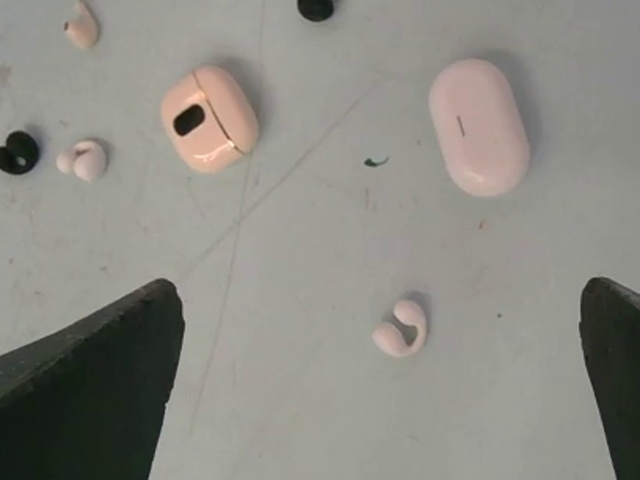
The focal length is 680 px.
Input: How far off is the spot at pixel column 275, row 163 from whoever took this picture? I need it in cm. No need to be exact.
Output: 36
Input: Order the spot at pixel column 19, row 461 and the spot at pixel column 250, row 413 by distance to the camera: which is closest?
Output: spot at pixel column 19, row 461
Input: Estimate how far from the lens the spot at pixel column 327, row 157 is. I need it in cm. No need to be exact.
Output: 35
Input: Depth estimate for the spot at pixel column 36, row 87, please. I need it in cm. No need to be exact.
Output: 41
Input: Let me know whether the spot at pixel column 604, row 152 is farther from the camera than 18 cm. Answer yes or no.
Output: Yes
